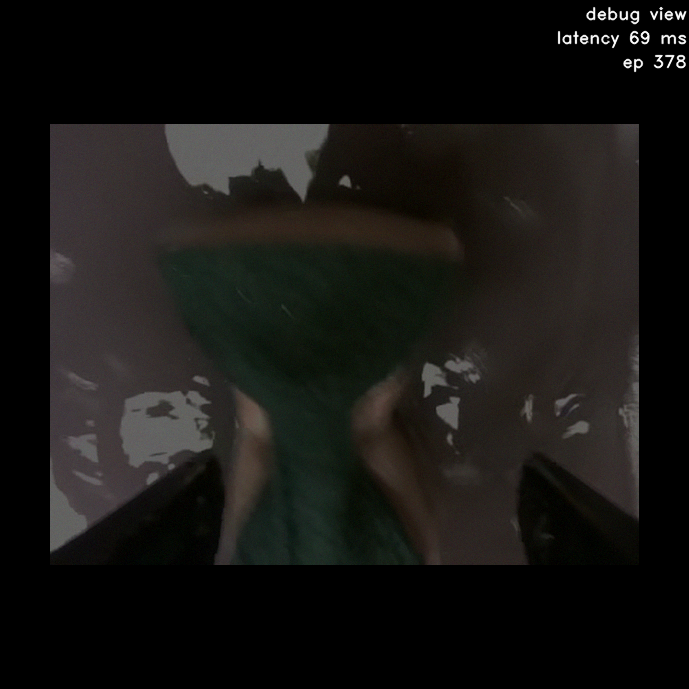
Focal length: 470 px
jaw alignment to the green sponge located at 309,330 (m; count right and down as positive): -0.010, -0.034
